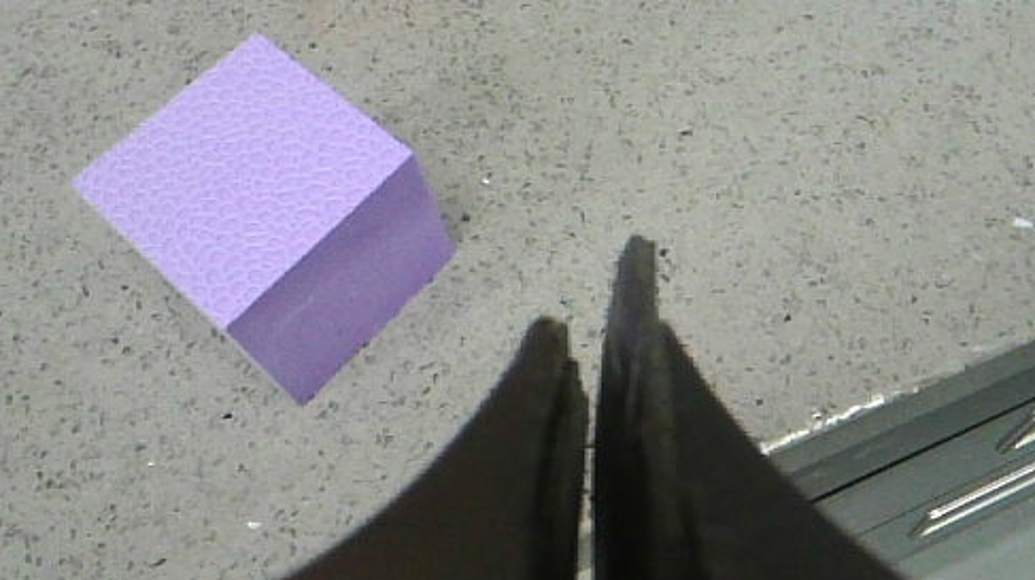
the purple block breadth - 8cm
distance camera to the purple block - 25cm
